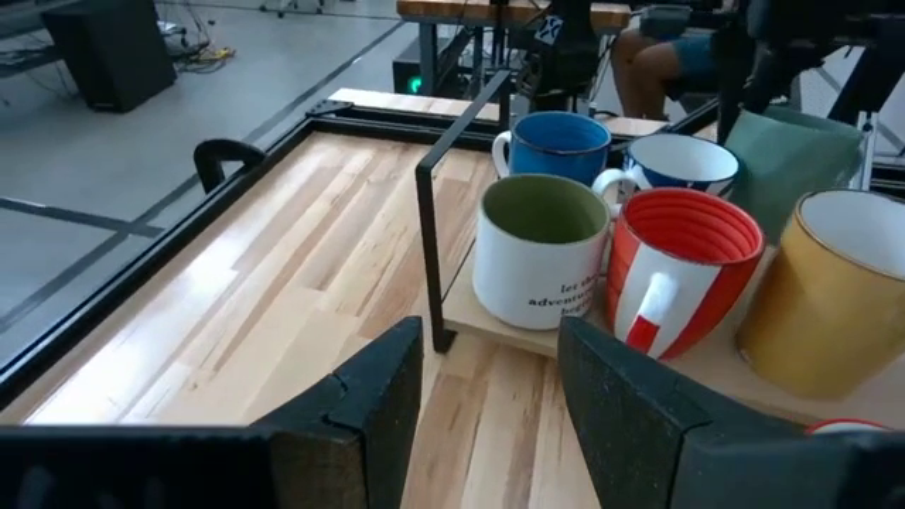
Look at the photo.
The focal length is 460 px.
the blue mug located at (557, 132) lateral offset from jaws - Right by 8.3 centimeters
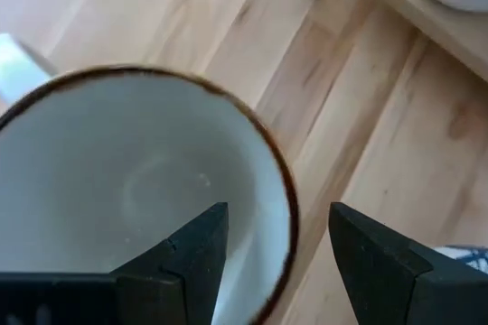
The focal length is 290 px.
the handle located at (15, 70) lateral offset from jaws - Left by 8.6 centimeters
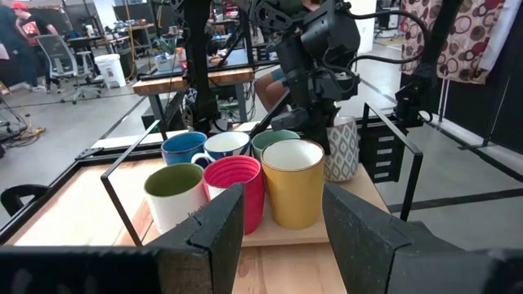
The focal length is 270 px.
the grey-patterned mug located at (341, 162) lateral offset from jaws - Right by 13.0 centimeters
